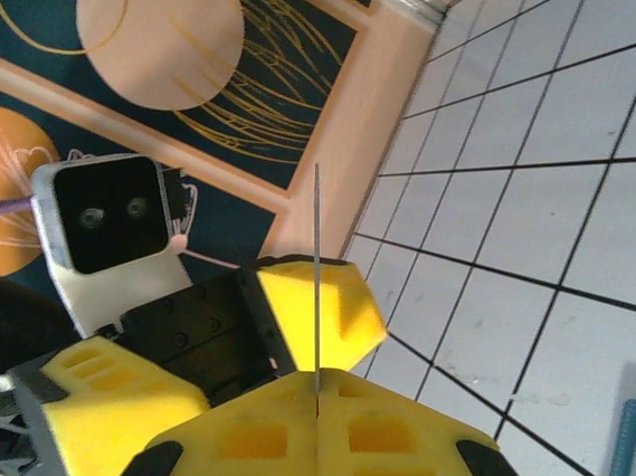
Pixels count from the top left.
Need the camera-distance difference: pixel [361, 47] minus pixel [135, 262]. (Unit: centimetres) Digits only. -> 59.0
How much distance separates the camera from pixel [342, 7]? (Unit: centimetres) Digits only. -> 75.4
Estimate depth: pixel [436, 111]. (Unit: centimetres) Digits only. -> 61.3
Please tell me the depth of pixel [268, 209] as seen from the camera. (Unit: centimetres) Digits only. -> 75.5
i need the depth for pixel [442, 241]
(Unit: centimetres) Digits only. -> 47.8
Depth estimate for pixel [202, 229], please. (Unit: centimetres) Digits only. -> 72.8
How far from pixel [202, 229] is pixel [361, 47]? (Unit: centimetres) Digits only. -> 42.0
